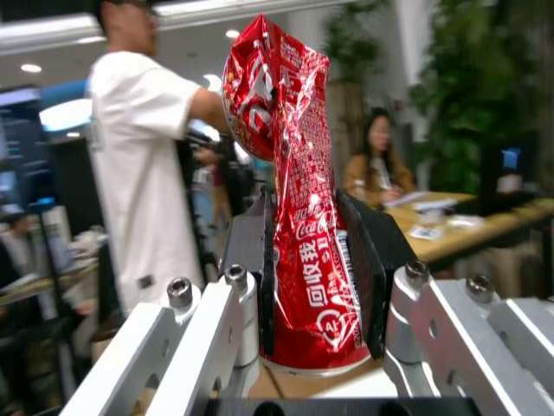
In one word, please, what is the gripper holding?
Can
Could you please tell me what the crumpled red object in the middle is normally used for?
Holding a soft drink
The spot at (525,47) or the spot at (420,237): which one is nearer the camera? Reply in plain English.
Closer: the spot at (420,237)
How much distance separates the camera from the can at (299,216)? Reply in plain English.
11.6 cm or so.
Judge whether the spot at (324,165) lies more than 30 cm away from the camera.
No.
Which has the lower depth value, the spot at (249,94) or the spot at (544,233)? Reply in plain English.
I'd say the spot at (249,94).
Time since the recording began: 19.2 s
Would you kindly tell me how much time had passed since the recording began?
19.2 s
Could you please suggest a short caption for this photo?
Gripper holding a crushed Coca-Cola can
